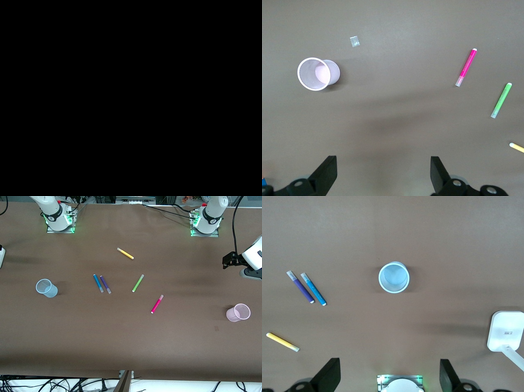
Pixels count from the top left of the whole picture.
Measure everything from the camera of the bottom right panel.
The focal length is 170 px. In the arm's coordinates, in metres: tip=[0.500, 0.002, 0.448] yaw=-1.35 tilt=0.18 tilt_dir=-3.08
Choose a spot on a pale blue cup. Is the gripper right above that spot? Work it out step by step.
Pale blue cup: pixel (394, 277)
Where the gripper would land: (402, 283)
Error right in the image ~ -0.028 m
Error up in the image ~ 0.016 m
Image right, in the arm's axes = (cos(yaw), sin(yaw)) = (cos(-1.35), sin(-1.35)) = (0.219, -0.976)
Image up, in the arm's axes = (-sin(yaw), cos(yaw)) = (0.976, 0.219)
Move = error right * image right + error up * image up = -0.028 * (0.219, -0.976) + 0.016 * (0.976, 0.219) = (0.009, 0.031) m
New position = tip + move = (0.500, 0.002) + (0.009, 0.031) = (0.509, 0.033) m
Length of the move = sqrt(0.009**2 + 0.031**2) = 0.032 m
Lined up (within 0.02 m)? 0.032 >= 0.02, so no
